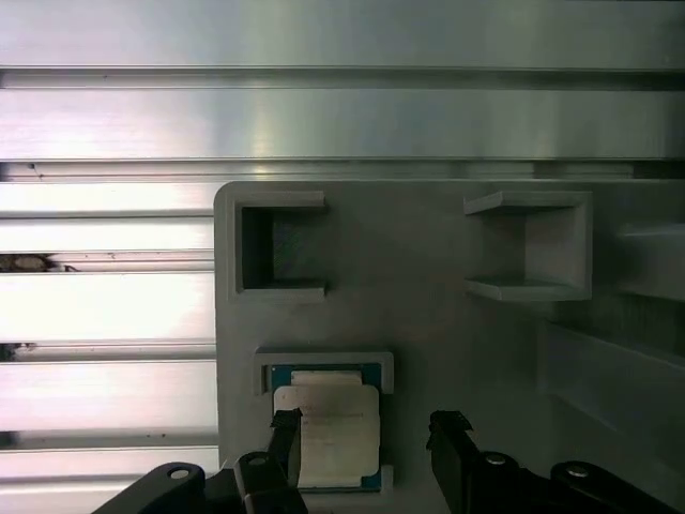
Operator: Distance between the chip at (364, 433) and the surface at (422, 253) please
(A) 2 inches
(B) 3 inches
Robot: B
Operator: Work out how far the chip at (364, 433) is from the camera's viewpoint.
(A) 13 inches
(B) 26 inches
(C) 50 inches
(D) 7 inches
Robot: D
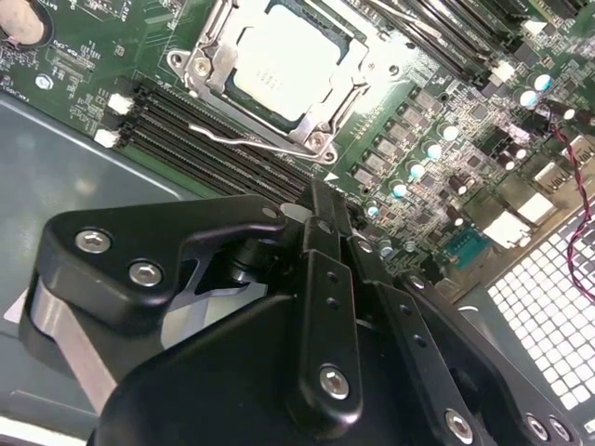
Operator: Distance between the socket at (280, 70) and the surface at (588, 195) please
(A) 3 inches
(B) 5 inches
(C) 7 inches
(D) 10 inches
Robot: C
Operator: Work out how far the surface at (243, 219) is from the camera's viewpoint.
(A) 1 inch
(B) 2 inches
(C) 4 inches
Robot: C
